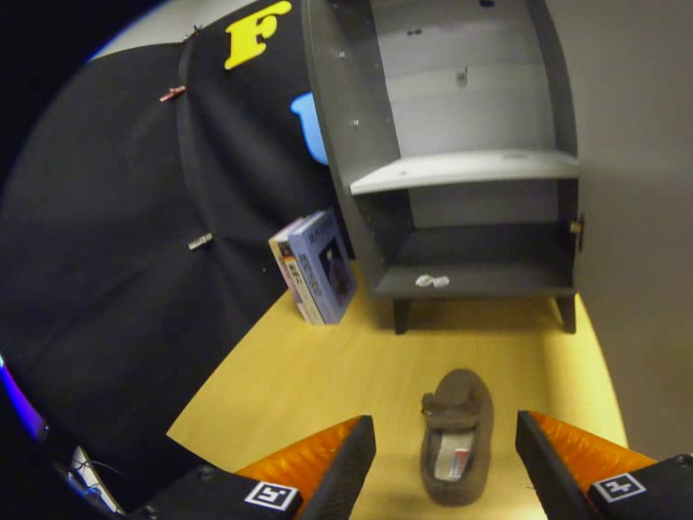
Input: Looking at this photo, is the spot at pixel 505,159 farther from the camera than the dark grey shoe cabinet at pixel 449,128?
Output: No
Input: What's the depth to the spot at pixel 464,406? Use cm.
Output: Looks like 33.8 cm.
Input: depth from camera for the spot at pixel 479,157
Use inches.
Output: About 18.5 in from the camera.
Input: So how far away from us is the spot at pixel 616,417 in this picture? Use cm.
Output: Close to 21.8 cm.
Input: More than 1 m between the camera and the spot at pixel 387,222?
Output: No
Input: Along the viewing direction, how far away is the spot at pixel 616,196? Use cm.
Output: 19.6 cm, roughly.
